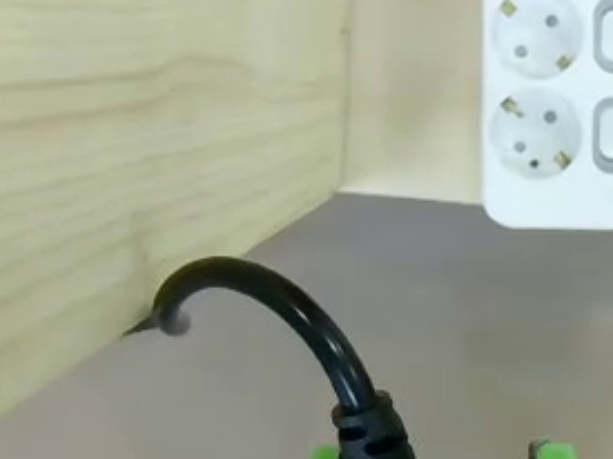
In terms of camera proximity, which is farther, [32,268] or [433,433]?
[433,433]

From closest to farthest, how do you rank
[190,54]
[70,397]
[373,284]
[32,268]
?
[32,268] < [190,54] < [373,284] < [70,397]

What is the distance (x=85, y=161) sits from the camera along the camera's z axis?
16.8 cm

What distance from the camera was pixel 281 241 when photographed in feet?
1.526

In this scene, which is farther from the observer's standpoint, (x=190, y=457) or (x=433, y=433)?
(x=190, y=457)

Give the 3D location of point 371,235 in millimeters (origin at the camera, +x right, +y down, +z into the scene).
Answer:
(36, 3, 449)

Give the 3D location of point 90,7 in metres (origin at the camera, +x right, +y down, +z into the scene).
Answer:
(-0.046, -0.046, 0.162)

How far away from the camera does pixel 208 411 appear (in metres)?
0.500

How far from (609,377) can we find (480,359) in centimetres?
7.5

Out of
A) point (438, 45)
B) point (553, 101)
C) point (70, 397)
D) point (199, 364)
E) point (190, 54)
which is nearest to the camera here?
point (190, 54)

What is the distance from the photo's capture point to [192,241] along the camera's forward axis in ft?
0.745

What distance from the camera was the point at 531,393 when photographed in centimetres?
44.0

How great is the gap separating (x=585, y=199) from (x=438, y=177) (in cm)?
7.8

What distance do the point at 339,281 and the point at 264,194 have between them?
183 mm

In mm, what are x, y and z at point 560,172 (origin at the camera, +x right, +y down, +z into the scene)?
(105, -24, 324)

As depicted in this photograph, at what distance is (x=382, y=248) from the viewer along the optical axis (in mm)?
449

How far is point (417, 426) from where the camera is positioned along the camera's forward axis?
0.463 m

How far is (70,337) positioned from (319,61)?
0.655 ft

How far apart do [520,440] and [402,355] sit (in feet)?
0.281

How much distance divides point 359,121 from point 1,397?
268mm

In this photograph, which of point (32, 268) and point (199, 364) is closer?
point (32, 268)

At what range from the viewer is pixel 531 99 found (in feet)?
1.058

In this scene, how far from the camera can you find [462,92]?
14.50 inches
